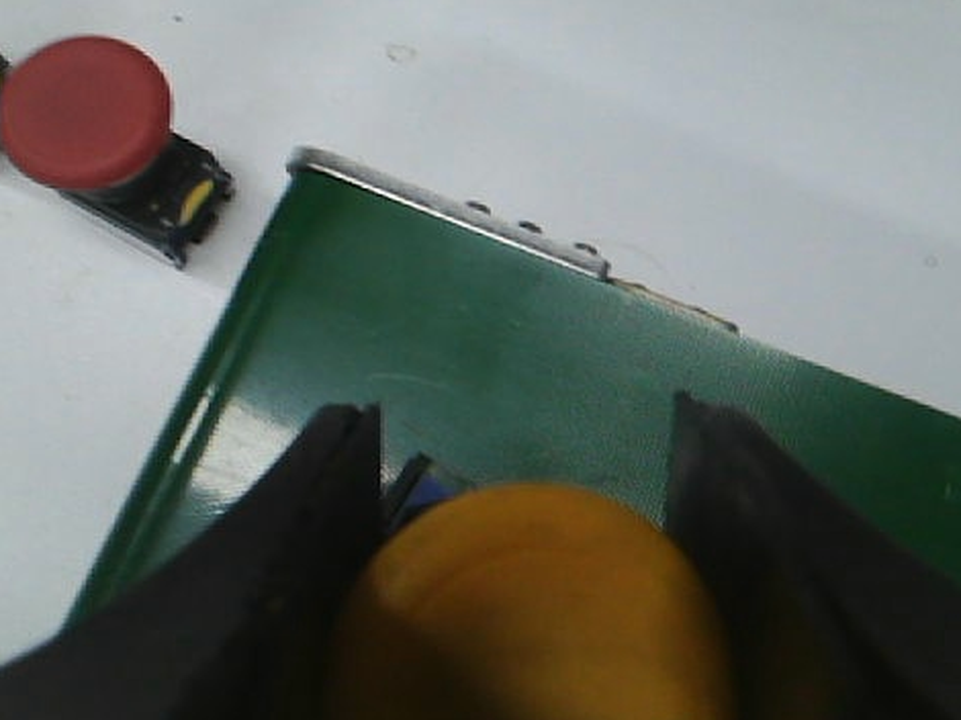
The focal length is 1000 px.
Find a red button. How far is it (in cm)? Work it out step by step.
Position in the image: (84, 103)
Edges: (83, 37), (83, 189)
Size in the image = 189 − 37 = 152 px
Physical size ≈ 3.6 cm
Depth = focal length × physical size / size in the image = 1000 × 3.6 / 152 = 23.7 cm
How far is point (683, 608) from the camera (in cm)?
9.7
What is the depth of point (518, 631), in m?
0.09
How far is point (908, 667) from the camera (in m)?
0.07
